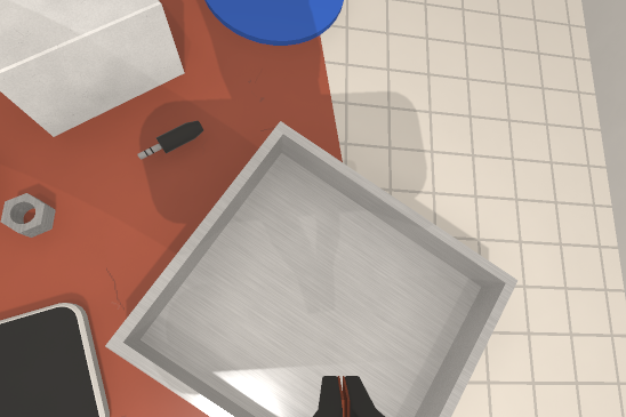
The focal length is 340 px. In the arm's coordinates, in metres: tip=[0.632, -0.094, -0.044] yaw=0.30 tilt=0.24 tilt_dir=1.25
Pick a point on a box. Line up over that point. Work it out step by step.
Box: pixel (65, 42)
Spot straight below the gripper: (321, 376)
Error right in the image ≈ -0.126 m
Error up in the image ≈ 0.157 m
Image right, in the arm's axes = (cos(yaw), sin(yaw)) = (cos(0.30), sin(0.30)) = (0.955, 0.296)
Image up, in the arm's axes = (-sin(yaw), cos(yaw)) = (-0.296, 0.955)
Move = error right × image right + error up × image up = -0.126 × (0.955, 0.296) + 0.157 × (-0.296, 0.955) = (-0.167, 0.113) m
Target = tip + move = (0.632, -0.094) + (-0.167, 0.113) = (0.465, 0.019) m
Length of the move = √((-0.167)² + 0.113²) = 0.202 m
Lined up to begin with (within 0.02 m)? 0.202 ≥ 0.02, so no
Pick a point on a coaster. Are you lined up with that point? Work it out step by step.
Coaster: pixel (275, 7)
Spot straight below the gripper: (321, 376)
Error right in the image ≈ -0.030 m
Error up in the image ≈ 0.238 m
Image right, in the arm's axes = (cos(yaw), sin(yaw)) = (cos(0.30), sin(0.30)) = (0.955, 0.296)
Image up, in the arm's axes = (-sin(yaw), cos(yaw)) = (-0.296, 0.955)
Move = error right × image right + error up × image up = -0.030 × (0.955, 0.296) + 0.238 × (-0.296, 0.955) = (-0.099, 0.218) m
Target = tip + move = (0.632, -0.094) + (-0.099, 0.218) = (0.533, 0.124) m
Length of the move = √((-0.099)² + 0.218²) = 0.239 m
Lined up (within 0.02 m)? 0.239 ≥ 0.02, so no
